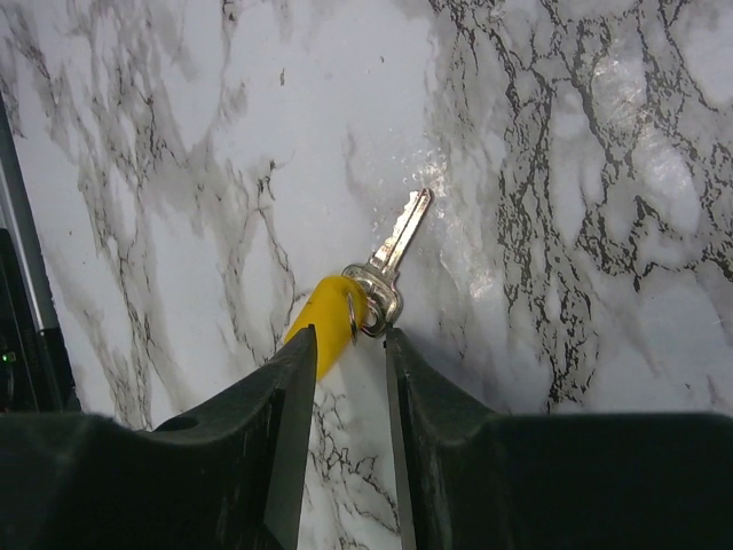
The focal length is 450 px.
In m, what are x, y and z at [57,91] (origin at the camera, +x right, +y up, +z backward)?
(-0.192, 0.115, -0.273)

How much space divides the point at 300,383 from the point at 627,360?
0.274 feet

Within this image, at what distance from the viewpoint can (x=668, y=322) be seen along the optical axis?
0.110m

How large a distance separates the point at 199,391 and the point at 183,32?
0.167 m

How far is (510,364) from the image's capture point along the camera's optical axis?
132mm

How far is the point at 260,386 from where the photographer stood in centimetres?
9.5

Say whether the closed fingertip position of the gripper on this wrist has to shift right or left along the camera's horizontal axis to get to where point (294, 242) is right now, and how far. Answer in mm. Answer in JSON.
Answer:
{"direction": "left", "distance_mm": 23}

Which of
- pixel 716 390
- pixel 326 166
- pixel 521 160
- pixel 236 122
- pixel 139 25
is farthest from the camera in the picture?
pixel 139 25

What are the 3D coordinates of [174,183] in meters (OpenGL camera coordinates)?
(-0.093, 0.045, -0.215)

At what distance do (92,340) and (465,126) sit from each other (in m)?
0.257

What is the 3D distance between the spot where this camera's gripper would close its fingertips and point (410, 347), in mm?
31

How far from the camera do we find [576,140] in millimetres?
118

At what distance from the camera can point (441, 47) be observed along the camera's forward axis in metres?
0.136

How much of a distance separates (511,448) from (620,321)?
0.099 meters

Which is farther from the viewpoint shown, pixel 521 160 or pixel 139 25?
pixel 139 25

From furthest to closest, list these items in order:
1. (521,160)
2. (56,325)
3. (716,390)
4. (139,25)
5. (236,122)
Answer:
(56,325) → (139,25) → (236,122) → (521,160) → (716,390)

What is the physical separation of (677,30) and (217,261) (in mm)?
179

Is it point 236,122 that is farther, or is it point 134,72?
point 134,72

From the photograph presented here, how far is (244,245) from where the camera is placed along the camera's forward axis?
0.191 metres

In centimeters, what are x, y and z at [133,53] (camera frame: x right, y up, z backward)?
(-12.0, 11.4, -22.5)

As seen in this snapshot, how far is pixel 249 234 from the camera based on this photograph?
0.620 ft

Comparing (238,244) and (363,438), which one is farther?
(238,244)

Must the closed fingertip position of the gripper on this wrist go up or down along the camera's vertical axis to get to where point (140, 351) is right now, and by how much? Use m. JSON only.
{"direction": "down", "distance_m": 0.021}

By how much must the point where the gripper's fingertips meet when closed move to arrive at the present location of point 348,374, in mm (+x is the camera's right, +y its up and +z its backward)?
(-2, -16, -17)

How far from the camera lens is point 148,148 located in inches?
8.86

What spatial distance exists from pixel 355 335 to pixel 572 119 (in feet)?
0.313

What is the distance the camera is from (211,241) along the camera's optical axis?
0.203 metres
